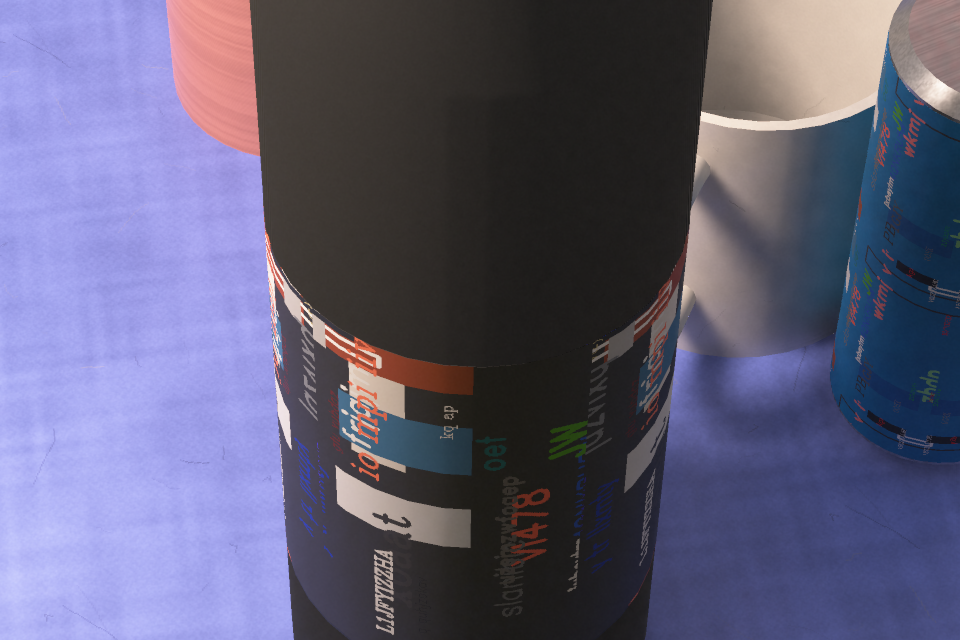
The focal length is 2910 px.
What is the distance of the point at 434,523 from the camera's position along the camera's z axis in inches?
24.25

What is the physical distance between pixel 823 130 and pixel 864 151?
20mm

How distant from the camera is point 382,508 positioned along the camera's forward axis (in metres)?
0.618

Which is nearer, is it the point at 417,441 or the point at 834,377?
the point at 417,441

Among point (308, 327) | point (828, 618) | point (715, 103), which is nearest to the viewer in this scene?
point (308, 327)

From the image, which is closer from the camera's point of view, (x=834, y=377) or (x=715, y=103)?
(x=834, y=377)

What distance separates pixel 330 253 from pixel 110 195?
255 millimetres

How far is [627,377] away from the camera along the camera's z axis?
596 mm

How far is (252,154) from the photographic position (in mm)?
815

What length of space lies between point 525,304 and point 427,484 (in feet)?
0.206

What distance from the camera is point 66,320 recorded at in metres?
0.777

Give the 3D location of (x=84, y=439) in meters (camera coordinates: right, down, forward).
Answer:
(-0.102, 0.031, 0.753)

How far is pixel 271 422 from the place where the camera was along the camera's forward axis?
2.483ft

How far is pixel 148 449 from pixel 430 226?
0.750ft

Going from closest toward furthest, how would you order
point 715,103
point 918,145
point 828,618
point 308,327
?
point 308,327, point 918,145, point 828,618, point 715,103

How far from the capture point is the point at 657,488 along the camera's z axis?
655mm

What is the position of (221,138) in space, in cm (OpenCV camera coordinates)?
(-7.3, -5.1, 81.6)

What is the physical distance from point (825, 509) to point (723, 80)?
0.137 meters

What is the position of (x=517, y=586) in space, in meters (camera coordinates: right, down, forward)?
(0.008, 0.058, 0.635)

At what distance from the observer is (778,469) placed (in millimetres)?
749

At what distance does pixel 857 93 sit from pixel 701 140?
97mm

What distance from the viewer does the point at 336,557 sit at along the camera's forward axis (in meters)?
0.646
